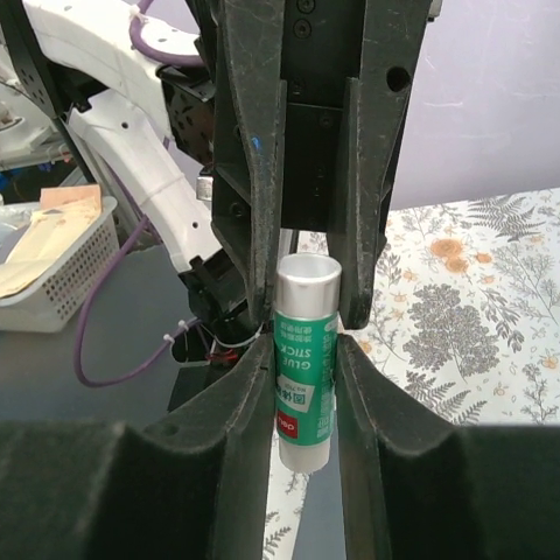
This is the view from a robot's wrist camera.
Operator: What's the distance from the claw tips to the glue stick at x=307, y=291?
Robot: 3.3 centimetres
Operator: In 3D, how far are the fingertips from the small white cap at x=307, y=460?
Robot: 3.9 centimetres
